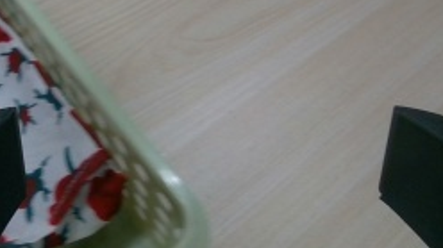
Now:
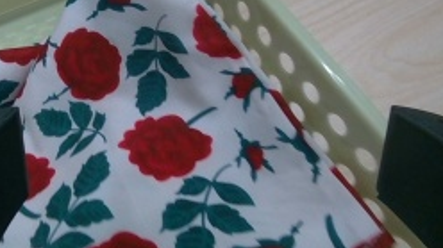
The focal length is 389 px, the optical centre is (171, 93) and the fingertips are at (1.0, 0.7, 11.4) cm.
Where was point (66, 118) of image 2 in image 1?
out of view
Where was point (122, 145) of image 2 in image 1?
out of view
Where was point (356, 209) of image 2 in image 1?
[84, 137]
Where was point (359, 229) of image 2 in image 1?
[84, 151]
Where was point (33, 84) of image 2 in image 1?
out of view
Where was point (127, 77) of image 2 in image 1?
out of view
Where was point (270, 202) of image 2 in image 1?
[32, 147]
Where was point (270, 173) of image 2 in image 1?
[33, 126]
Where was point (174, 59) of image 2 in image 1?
out of view
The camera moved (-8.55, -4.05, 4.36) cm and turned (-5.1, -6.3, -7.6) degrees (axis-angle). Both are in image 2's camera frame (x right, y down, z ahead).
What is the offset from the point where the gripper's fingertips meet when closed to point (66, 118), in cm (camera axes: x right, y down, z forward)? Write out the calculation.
In image 1: out of view, so can't triangulate
Estimated depth ~ 18.8 cm
Right of the camera = (x - centre x) * depth / focal length = (66 - 171) * 18.8 / 389 = -5.1 cm
Down from the camera = (y - centre y) * depth / focal length = (118 - 93) * 18.8 / 389 = 1.2 cm
Offset = (right, down, depth) - fingertips = (-5.1, 1.2, 18.8) - (1.0, 0.7, 11.4) = (-6.1, 0.5, 7.4) cm
If I closed now, would that point be between the fingertips? no
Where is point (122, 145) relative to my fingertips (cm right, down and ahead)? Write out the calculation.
In image 1: out of view, so can't triangulate
Estimated depth ~ 17.0 cm
Right of the camera = (x - centre x) * depth / focal length = (122 - 171) * 17.0 / 389 = -2.1 cm
Down from the camera = (y - centre y) * depth / focal length = (145 - 93) * 17.0 / 389 = 2.3 cm
Offset = (right, down, depth) - fingertips = (-2.1, 2.3, 17.0) - (1.0, 0.7, 11.4) = (-3.1, 1.6, 5.6) cm
If I closed now, would that point be between the fingertips? no
